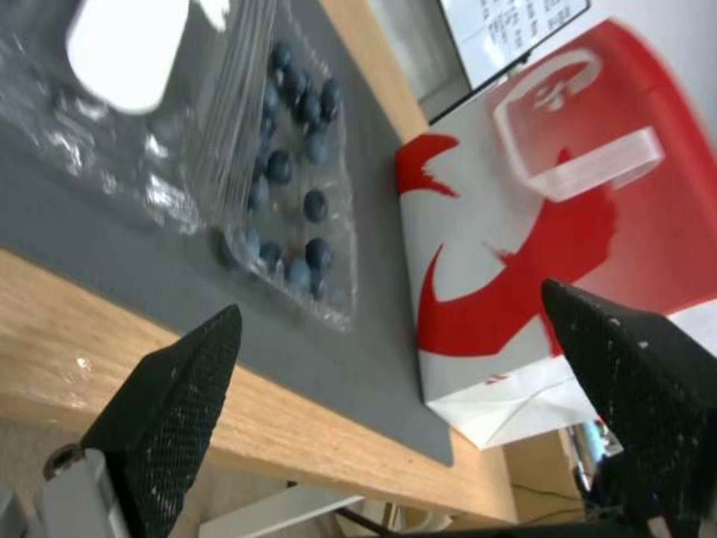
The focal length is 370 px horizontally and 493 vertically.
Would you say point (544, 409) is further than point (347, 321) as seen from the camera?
Yes

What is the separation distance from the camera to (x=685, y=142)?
0.27m

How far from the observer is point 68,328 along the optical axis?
132 mm

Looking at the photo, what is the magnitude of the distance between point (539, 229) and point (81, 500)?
36.7 cm

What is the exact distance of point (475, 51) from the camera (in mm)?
2378

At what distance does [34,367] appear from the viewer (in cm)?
12.0

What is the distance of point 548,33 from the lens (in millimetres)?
2228

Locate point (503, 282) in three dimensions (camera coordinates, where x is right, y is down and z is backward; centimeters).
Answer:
(14.6, 0.8, -35.9)

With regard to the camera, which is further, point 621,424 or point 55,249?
point 55,249

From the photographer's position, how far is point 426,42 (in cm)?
267.6

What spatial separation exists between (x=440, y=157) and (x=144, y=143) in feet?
1.21

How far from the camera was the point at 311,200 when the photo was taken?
272 millimetres

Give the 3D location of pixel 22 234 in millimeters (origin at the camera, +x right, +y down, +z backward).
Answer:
(-117, -10, -127)

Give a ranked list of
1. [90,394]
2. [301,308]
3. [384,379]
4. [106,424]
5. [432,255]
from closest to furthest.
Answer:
[106,424]
[90,394]
[301,308]
[384,379]
[432,255]

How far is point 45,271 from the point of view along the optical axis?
0.430ft

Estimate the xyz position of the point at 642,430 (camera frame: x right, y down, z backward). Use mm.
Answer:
(59, 25, -74)

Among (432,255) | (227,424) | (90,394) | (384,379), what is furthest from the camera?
(432,255)

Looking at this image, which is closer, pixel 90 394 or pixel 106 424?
pixel 106 424

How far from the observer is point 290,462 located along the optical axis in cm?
20.2

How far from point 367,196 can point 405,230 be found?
83 mm

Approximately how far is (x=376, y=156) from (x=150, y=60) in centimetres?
33.1

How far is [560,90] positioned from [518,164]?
6.8 centimetres

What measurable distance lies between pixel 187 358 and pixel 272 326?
0.416ft
